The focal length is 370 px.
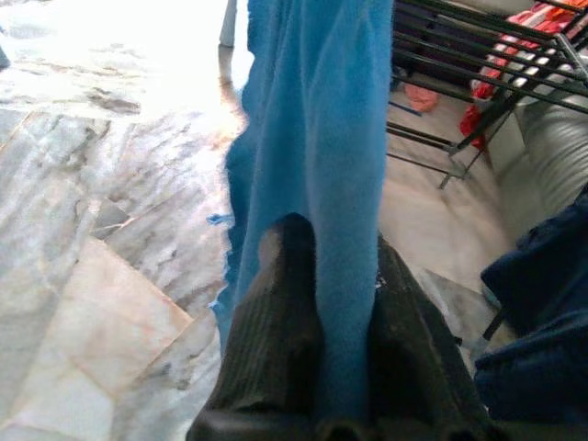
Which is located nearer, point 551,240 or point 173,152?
point 551,240

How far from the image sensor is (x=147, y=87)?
1.299m

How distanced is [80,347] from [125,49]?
3.810 feet

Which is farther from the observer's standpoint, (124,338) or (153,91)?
(153,91)

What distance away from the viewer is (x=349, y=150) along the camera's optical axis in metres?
0.062

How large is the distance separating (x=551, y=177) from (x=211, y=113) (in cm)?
101.5

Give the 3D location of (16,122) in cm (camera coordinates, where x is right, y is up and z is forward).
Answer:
(-78.8, 26.8, 107.0)

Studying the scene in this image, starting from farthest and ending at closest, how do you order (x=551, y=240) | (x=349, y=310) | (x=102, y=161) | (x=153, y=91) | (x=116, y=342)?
(x=153, y=91)
(x=102, y=161)
(x=116, y=342)
(x=551, y=240)
(x=349, y=310)

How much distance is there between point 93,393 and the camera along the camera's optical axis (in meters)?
0.680

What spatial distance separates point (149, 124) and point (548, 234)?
110.8 centimetres

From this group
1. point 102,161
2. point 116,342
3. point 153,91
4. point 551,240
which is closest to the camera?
point 551,240

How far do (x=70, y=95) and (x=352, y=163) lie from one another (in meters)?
1.393

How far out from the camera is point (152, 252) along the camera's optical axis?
35.00 inches

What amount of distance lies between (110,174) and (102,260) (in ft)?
0.919

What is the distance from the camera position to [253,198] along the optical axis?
11.6cm

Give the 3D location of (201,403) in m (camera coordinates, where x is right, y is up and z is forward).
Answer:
(-0.173, -0.354, 0.707)

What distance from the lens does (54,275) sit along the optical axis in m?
0.806

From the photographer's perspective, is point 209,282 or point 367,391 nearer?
point 367,391

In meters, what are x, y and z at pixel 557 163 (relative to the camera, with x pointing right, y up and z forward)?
(0.628, 0.125, 0.887)

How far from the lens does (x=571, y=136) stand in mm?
874

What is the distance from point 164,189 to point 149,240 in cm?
17.2

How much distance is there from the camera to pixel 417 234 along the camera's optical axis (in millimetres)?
1099

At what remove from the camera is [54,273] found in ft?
2.653
